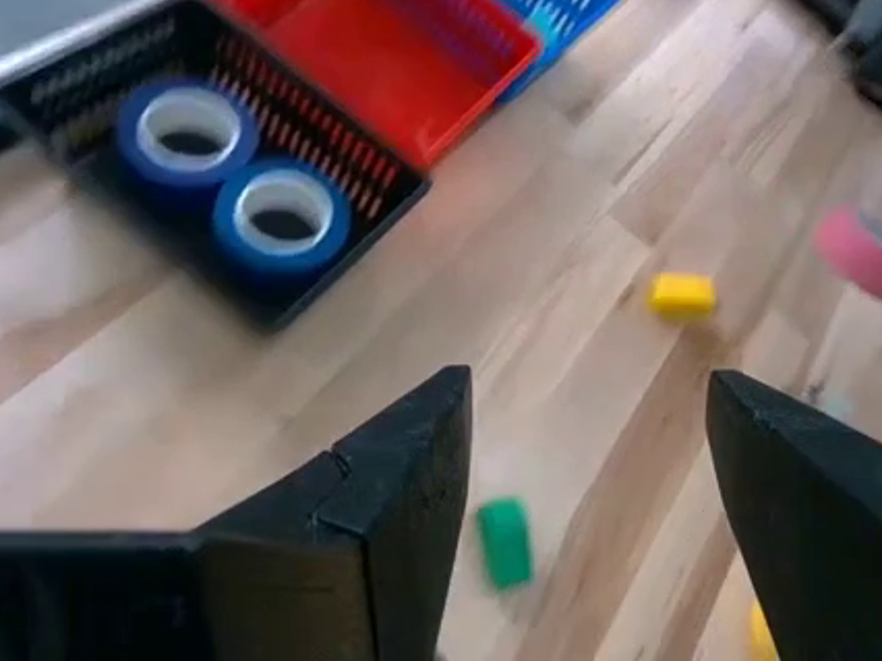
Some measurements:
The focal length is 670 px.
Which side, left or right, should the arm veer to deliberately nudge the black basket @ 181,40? left
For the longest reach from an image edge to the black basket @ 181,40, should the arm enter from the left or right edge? right
